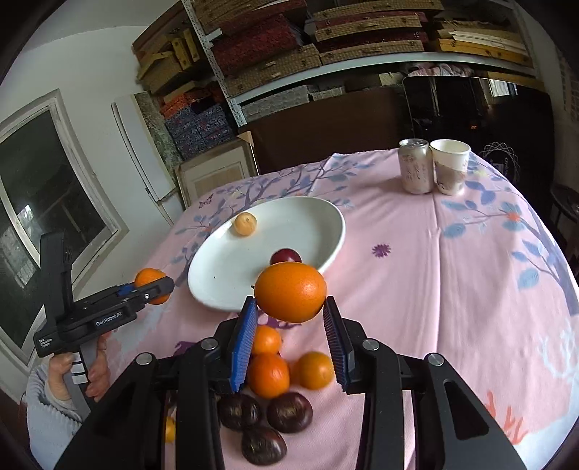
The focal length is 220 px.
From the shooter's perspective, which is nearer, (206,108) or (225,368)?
(225,368)

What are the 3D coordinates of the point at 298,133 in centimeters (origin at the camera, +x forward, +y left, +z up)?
(108.0, -3.6, 60.0)

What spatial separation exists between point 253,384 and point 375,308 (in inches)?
5.78

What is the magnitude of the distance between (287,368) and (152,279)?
0.174 m

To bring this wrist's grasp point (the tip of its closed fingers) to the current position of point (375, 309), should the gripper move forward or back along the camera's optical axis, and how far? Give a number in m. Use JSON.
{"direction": "forward", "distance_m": 0.093}

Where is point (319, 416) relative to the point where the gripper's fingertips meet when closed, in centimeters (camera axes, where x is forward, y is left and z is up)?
(2.6, -2.4, -11.5)

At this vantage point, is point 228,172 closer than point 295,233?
No

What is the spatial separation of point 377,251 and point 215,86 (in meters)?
1.883

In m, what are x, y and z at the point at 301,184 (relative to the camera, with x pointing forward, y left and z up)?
(0.509, -0.025, 0.145)

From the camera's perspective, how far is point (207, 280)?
1.108 feet

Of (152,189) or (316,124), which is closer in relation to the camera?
(316,124)

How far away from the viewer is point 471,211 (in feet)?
0.842

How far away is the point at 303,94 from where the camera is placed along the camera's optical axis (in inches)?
38.91

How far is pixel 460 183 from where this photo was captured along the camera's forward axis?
11.19 inches

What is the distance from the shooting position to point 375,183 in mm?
415

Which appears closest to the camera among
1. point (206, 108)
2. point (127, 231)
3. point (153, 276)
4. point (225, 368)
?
point (225, 368)

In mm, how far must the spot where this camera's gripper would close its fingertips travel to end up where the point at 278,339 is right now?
104

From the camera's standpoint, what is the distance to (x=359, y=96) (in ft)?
2.836

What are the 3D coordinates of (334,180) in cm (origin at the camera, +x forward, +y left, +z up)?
(47.5, -9.7, 14.6)

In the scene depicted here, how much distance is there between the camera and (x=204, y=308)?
1.022 feet

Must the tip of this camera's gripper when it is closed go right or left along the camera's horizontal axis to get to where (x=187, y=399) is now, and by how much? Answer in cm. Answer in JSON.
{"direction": "left", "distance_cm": 3.1}

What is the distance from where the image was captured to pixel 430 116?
28.75 inches

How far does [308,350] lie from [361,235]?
0.185 m

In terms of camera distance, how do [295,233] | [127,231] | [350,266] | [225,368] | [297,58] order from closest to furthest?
[225,368]
[350,266]
[295,233]
[297,58]
[127,231]

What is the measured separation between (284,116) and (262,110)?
0.158 m

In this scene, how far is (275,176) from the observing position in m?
0.607

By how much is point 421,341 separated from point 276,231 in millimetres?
291
